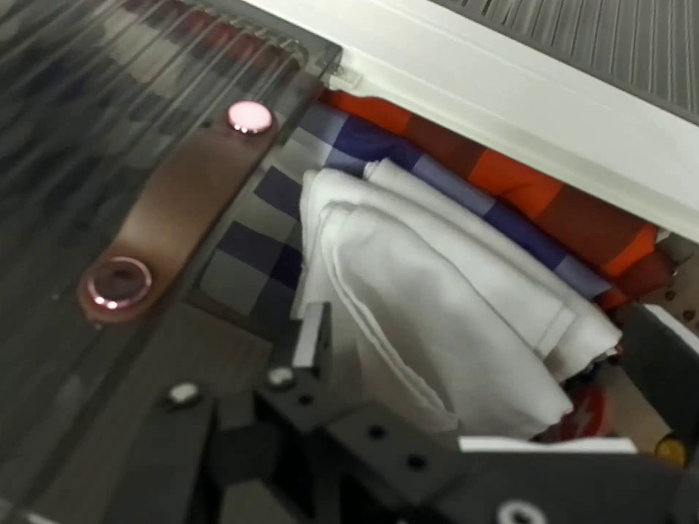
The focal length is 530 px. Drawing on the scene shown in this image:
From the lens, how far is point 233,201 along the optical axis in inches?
6.76

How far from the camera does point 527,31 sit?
0.271m

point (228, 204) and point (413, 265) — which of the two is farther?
point (413, 265)

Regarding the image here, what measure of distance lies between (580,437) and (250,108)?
0.231 meters

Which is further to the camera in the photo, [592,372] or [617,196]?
[592,372]

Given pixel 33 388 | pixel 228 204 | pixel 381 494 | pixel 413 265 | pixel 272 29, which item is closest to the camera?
pixel 381 494

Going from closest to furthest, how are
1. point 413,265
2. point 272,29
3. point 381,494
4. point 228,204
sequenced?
1. point 381,494
2. point 228,204
3. point 272,29
4. point 413,265

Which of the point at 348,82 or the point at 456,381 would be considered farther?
the point at 456,381

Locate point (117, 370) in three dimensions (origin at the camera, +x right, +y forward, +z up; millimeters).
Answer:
(-61, 143, -28)

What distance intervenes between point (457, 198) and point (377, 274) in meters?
0.058

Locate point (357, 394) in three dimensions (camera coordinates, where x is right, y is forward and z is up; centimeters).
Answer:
(0.5, 28.4, -7.1)

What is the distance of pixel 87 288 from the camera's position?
148 mm

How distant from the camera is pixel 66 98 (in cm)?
18.8

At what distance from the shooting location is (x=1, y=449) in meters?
0.127

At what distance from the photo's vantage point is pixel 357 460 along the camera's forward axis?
87 millimetres

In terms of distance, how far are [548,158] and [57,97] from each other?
0.191 meters

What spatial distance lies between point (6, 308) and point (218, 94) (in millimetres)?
104

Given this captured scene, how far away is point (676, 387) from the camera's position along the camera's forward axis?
12.9 cm

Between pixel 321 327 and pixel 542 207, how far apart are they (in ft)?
0.535

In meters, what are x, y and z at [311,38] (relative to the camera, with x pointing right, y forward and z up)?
(-0.016, 0.226, 0.094)

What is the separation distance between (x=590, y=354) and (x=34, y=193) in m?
0.235

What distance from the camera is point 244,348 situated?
0.476 meters

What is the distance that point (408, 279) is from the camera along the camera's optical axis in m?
0.255
